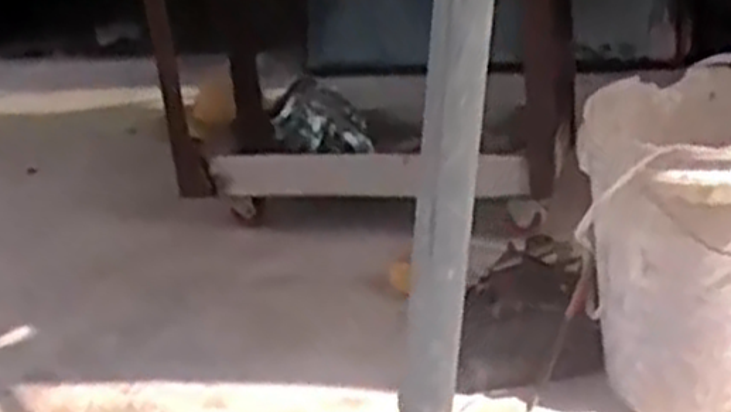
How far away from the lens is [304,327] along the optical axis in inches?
67.89

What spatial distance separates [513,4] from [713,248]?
72.3 cm

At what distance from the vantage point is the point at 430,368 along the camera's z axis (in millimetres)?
665

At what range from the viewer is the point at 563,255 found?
5.631 feet

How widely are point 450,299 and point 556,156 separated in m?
1.371

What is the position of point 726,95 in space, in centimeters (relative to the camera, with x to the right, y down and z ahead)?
(46.1, -14.1, 140.4)

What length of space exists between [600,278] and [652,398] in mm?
159

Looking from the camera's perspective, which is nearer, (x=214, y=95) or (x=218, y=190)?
(x=218, y=190)

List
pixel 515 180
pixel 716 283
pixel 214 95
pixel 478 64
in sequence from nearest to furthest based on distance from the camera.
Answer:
1. pixel 478 64
2. pixel 716 283
3. pixel 515 180
4. pixel 214 95

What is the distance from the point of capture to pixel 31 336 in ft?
5.444

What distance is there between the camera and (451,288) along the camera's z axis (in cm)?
65.0

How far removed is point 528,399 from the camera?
1422 mm

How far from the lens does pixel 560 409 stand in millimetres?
1412

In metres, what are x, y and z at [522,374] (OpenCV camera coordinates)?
(0.208, 0.223, 1.455)

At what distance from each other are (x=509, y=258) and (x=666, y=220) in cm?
46.4

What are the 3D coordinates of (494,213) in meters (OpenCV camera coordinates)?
(0.218, 0.012, 1.866)

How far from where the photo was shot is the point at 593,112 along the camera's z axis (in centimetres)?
130.8

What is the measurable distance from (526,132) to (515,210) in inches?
5.99

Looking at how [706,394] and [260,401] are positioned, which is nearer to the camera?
[706,394]

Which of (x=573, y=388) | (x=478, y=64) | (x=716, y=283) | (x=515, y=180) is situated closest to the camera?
(x=478, y=64)

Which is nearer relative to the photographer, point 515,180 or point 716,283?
point 716,283

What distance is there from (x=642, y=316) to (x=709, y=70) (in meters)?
0.331

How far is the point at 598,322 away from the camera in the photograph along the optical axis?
1396 mm
